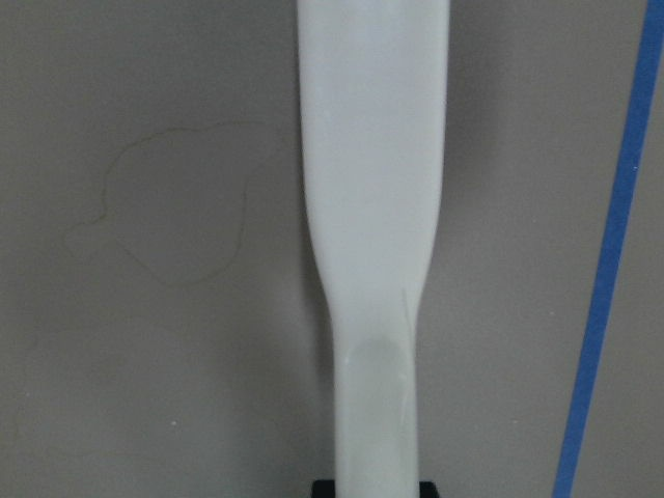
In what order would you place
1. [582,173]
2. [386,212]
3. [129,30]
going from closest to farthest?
[386,212]
[129,30]
[582,173]

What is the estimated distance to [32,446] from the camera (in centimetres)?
24.3

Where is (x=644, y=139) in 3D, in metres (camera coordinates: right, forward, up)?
(0.135, 0.208, 0.047)

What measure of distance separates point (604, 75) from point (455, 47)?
0.211ft

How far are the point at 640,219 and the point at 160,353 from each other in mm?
232

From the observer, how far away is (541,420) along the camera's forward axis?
0.25 metres

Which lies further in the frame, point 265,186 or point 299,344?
point 299,344

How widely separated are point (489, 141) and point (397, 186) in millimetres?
65

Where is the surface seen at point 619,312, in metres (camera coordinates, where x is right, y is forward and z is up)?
(0.138, 0.231, -0.032)

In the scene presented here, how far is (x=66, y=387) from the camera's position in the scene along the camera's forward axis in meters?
0.23

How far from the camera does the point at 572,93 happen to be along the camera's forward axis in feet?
0.66

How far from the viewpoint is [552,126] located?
205 mm

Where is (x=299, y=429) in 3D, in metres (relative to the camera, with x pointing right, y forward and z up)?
(-0.017, 0.244, -0.092)

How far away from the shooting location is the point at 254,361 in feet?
0.76

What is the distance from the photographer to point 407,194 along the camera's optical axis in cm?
16.7

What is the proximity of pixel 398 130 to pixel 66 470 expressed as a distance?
0.784ft

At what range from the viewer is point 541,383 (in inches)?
9.46

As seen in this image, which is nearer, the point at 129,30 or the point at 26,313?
the point at 129,30

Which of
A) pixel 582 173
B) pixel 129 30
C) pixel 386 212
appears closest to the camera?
pixel 386 212

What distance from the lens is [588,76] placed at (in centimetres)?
20.0

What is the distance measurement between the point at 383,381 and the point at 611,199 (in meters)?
0.13

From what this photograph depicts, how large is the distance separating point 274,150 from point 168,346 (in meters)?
0.11

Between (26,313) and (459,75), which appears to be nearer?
(459,75)
